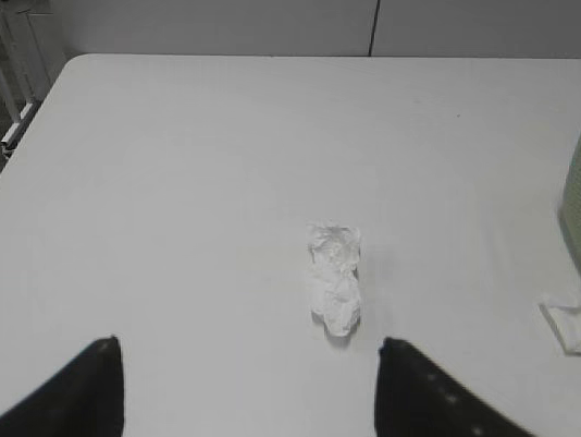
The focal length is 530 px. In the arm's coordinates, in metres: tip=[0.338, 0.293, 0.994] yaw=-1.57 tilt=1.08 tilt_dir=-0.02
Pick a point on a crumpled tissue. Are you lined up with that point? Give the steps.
Crumpled tissue: at (335, 277)
Spot straight below the gripper: below the image
Offset right in the image ≈ 0.080 m
Offset up in the image ≈ 0.195 m
Image right, in the arm's axes = (cos(yaw), sin(yaw)) = (cos(-1.57), sin(-1.57)) = (0.001, -1.000)
Image up, in the arm's axes = (-sin(yaw), cos(yaw)) = (1.000, 0.001)
Move = offset right × image right + offset up × image up = 0.080 × (0.001, -1.000) + 0.195 × (1.000, 0.001) = (0.195, -0.080) m
New position = tip + move = (0.338, 0.293) + (0.195, -0.080) = (0.533, 0.213) m
Length of the move = √(0.195² + (-0.080)²) = 0.211 m
Lined up (within 0.02 m)? 0.211 ≥ 0.02, so no
